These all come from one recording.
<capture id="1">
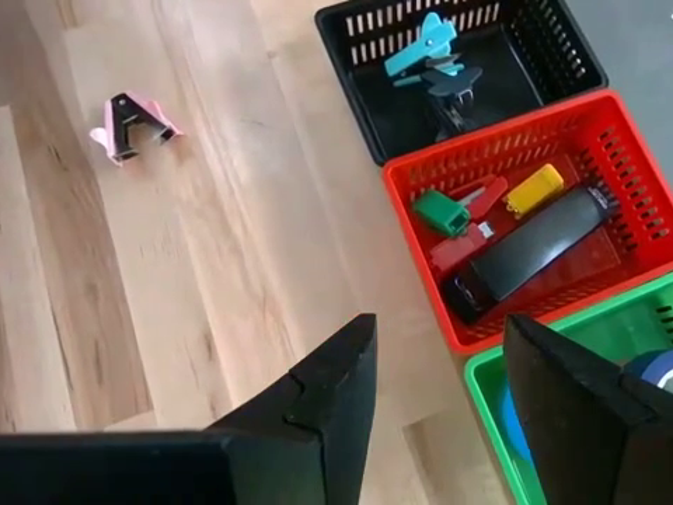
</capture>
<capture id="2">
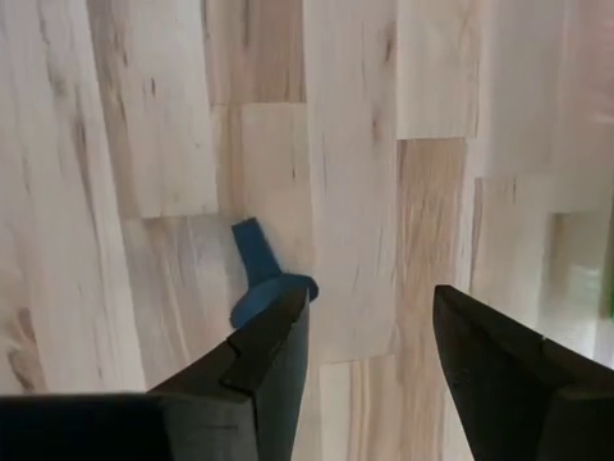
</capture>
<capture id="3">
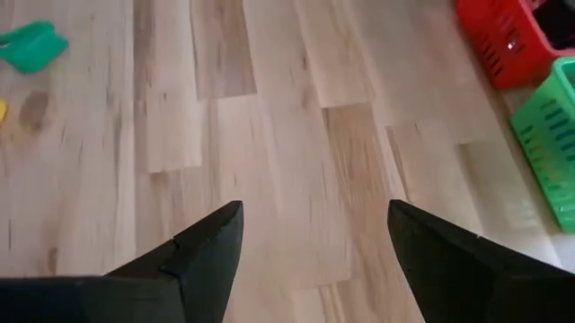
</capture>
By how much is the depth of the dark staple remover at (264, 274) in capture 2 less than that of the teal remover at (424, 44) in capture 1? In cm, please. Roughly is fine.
12 cm.
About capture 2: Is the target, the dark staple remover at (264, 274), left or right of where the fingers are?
Left.
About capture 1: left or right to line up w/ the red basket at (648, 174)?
Right.
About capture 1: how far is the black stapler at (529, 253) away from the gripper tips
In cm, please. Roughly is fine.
Approx. 15 cm.
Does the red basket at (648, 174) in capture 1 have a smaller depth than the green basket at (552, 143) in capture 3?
No.
